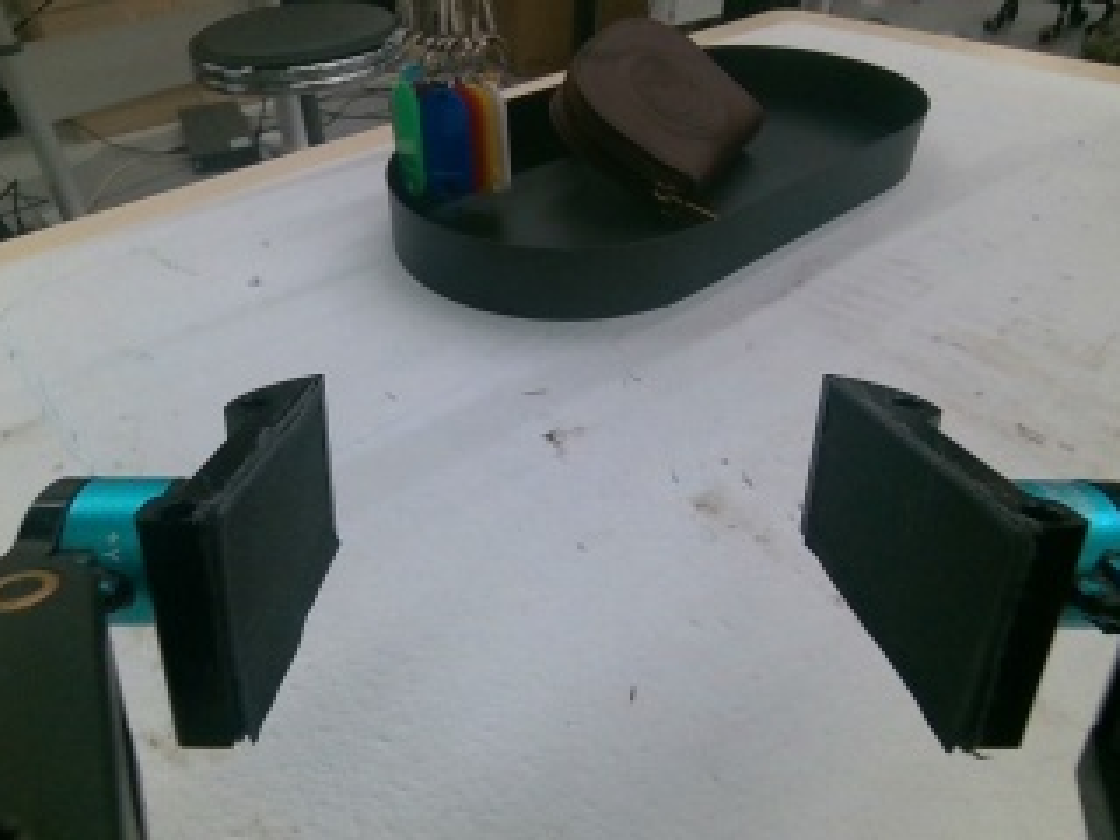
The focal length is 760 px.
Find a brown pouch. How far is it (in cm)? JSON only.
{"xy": [656, 113], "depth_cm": 34.1}
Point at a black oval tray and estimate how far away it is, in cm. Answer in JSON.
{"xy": [561, 250], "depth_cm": 26.6}
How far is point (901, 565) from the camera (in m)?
0.086
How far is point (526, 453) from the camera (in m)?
0.231
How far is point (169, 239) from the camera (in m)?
0.346
